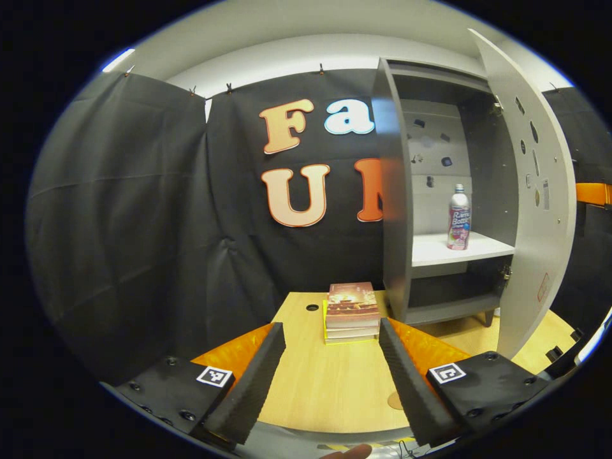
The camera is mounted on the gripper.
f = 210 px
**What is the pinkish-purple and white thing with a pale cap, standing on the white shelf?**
A bottle

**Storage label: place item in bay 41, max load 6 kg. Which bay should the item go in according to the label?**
The item should go in bay 41.

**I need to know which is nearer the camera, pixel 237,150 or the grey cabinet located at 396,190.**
The grey cabinet located at 396,190.

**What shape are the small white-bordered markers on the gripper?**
Square

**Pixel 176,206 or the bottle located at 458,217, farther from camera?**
Pixel 176,206.

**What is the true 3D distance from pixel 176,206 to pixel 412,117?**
Approximately 103.9 cm.

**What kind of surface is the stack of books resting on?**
The books are on a light wooden tabletop.

